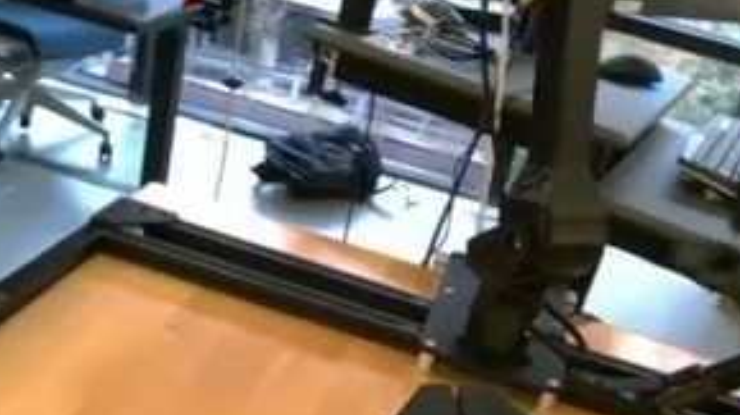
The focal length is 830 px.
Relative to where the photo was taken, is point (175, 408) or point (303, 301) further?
point (303, 301)

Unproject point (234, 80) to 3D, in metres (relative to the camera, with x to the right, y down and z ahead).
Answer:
(-0.556, -0.512, 3.455)

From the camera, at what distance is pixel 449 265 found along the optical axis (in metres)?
0.829

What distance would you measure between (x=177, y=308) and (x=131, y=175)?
7.880 ft

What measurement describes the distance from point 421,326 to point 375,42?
1.701ft

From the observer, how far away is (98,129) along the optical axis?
3.085 m

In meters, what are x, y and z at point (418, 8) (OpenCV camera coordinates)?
(0.074, -0.300, 1.295)

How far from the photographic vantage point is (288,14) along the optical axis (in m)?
3.465

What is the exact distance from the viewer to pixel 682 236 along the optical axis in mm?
979

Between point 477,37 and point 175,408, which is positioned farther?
point 477,37

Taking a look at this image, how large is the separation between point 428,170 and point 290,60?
0.775 m

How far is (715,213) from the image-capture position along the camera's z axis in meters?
1.056

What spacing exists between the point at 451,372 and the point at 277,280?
17.9 cm

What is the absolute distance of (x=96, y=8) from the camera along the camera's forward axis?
189.2 cm

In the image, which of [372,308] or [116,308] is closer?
[116,308]

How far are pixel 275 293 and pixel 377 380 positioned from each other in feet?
0.419

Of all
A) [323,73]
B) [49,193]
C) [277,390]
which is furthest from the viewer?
[49,193]

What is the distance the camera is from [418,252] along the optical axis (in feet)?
9.164

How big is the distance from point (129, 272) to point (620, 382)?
441mm

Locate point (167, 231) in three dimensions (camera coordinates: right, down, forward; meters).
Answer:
(-0.190, 0.024, 0.780)

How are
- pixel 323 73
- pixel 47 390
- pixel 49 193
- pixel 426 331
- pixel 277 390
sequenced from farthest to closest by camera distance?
pixel 49 193 → pixel 323 73 → pixel 426 331 → pixel 277 390 → pixel 47 390

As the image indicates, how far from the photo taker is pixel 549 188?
25.30 inches

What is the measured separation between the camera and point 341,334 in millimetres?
717
